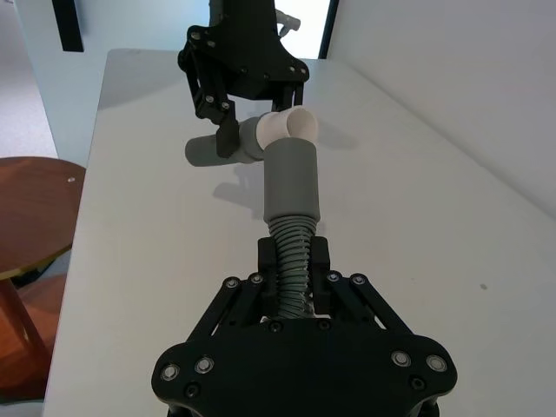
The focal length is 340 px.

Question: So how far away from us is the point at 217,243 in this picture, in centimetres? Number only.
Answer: 32.1

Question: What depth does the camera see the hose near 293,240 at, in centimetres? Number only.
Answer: 16.9

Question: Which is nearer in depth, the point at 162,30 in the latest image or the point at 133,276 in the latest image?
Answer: point at 133,276 in the latest image

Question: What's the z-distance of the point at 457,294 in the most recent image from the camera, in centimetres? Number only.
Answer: 29.9

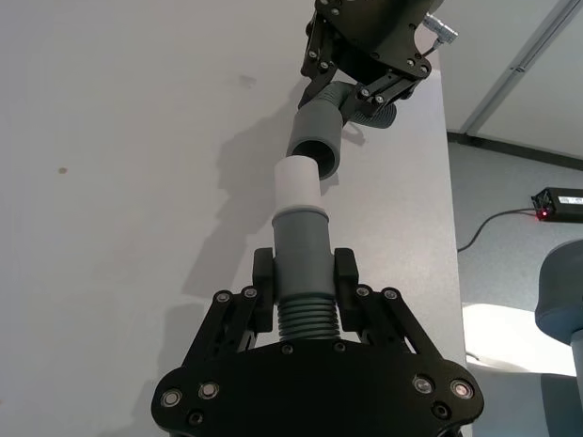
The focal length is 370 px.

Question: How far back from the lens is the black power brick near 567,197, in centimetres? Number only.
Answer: 126.2

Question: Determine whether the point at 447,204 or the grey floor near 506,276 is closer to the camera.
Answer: point at 447,204

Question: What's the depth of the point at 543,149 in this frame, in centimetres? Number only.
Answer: 140.4

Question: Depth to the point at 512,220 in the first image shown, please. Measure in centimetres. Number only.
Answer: 37.8

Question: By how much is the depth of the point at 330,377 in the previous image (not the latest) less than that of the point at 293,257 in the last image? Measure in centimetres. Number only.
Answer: 4.8

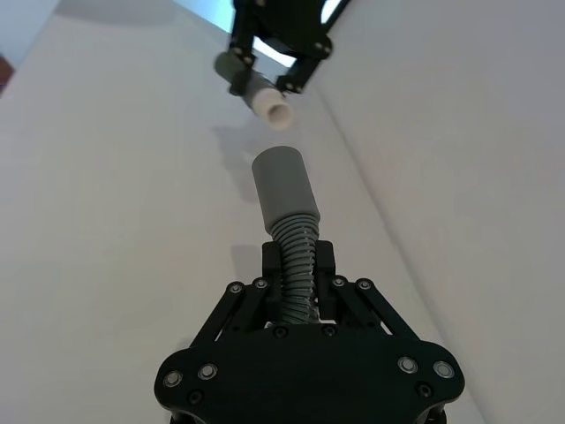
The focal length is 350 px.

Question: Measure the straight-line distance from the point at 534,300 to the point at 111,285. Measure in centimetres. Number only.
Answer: 45.0

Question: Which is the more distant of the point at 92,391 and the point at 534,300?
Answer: point at 534,300

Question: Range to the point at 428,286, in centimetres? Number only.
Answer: 51.5

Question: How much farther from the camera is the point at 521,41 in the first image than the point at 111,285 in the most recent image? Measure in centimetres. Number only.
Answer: 17.1

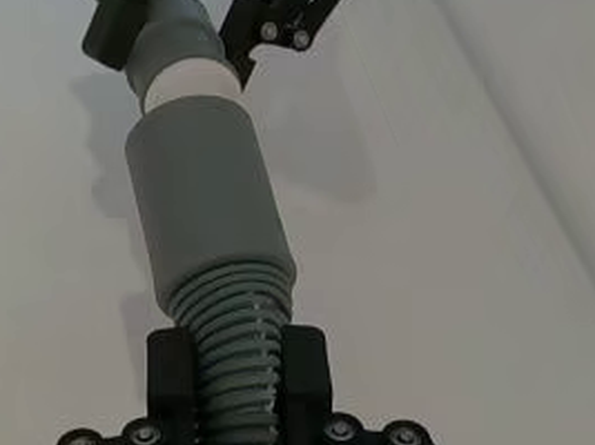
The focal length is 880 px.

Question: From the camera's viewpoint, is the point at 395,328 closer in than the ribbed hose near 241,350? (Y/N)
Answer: N

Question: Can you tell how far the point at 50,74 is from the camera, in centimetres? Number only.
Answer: 43.1

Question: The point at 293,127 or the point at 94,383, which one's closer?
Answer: point at 94,383

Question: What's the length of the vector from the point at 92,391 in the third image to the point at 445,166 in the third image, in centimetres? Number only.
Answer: 53.6

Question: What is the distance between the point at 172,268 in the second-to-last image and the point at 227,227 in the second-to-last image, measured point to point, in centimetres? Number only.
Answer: 8.4

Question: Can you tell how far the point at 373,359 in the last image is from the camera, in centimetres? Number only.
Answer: 38.9

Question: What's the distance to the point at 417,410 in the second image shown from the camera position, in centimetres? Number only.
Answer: 9.5

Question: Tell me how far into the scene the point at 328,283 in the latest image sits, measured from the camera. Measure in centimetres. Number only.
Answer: 41.4

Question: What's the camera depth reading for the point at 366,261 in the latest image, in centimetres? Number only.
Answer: 43.5

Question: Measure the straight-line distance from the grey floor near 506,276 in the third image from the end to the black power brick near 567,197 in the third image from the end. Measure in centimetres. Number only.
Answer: 39.1

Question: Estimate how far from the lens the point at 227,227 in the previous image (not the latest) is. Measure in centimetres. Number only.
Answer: 37.0

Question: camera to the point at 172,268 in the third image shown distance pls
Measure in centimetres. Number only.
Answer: 30.3

